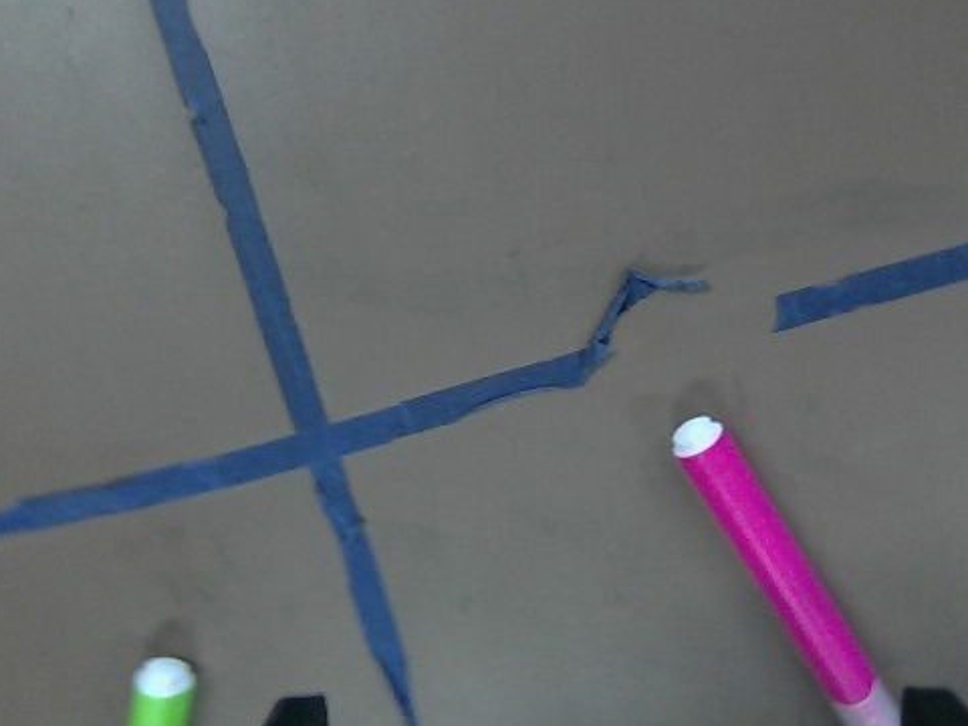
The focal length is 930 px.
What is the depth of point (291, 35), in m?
0.245
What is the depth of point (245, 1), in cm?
24.3
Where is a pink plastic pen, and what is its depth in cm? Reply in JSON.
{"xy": [712, 462], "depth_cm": 26.0}
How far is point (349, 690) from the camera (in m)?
0.281
